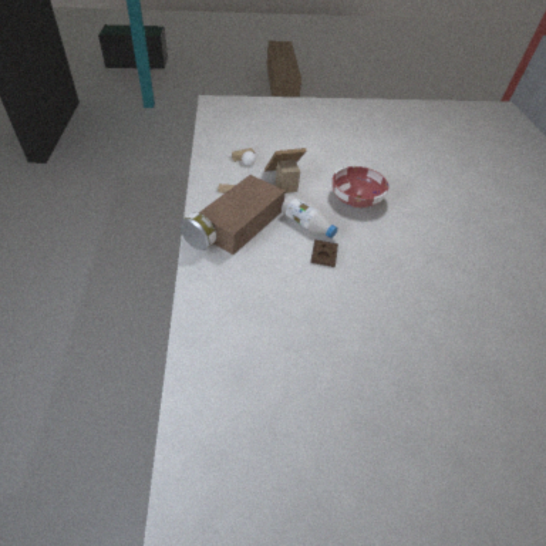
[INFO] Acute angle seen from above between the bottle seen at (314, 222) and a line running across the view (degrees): 43
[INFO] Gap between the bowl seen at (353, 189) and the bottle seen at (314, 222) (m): 0.079
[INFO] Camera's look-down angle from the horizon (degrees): 48
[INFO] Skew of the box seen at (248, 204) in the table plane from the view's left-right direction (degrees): 55
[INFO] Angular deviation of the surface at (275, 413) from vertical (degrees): 90
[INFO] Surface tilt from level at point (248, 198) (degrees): 0
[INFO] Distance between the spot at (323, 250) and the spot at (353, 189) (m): 0.267
